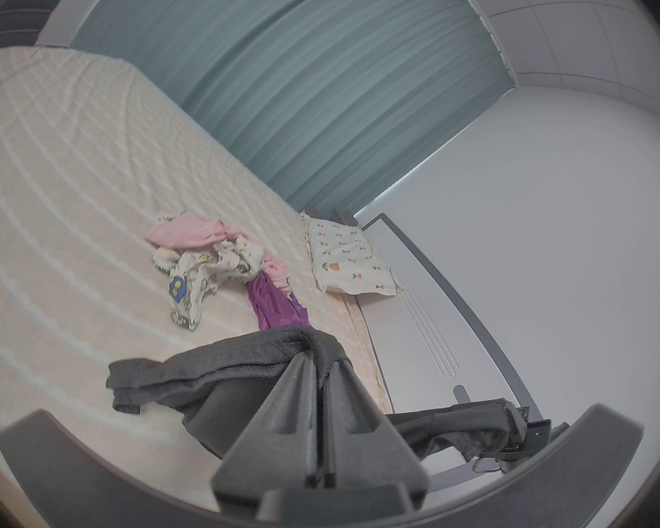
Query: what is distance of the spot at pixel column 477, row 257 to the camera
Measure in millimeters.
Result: About 784 mm from the camera.
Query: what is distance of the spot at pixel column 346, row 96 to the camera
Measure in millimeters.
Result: About 1177 mm from the camera.
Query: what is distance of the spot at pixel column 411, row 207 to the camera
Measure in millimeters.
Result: About 1302 mm from the camera.
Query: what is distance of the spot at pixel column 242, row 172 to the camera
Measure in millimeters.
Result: About 988 mm from the camera.
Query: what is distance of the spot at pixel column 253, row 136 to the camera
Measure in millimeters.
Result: About 1246 mm from the camera.
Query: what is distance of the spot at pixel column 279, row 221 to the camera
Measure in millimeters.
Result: About 976 mm from the camera.
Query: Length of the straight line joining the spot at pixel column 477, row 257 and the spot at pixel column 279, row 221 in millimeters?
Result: Looks like 955 mm.
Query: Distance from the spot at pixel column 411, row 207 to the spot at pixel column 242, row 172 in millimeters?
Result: Around 1100 mm.
